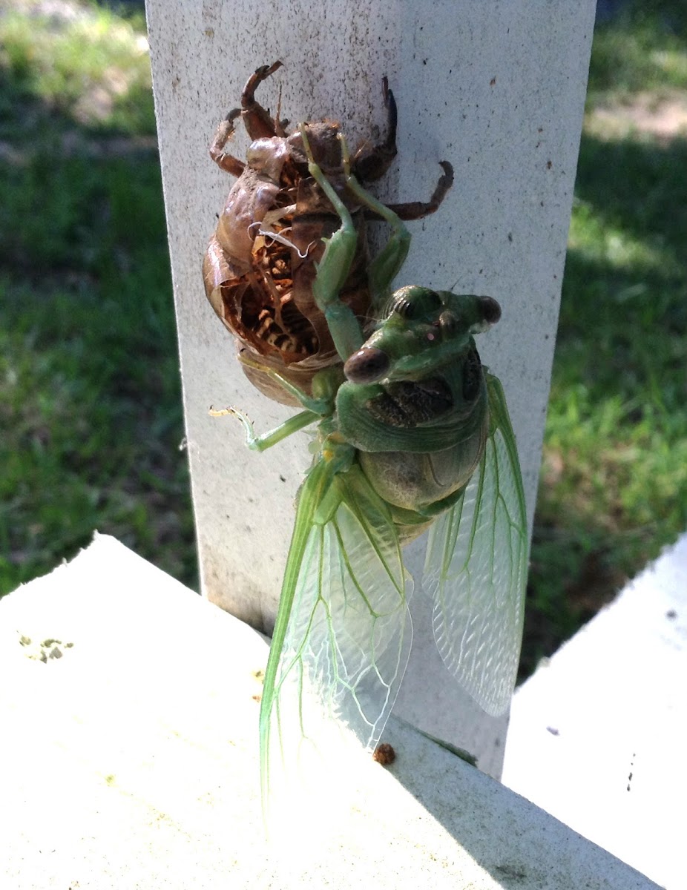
What's the physical length of the brown cicada exoskeleton in centimeters? Tell me briefly. -> Lengthwise, the brown cicada exoskeleton comes in at around 3.4 cm.
How wide should I open the fingers to get around the brown cicada exoskeleton in centimeters? Tell me briefly. -> To fit around the brown cicada exoskeleton, the fingers should spread 2.2 cm.
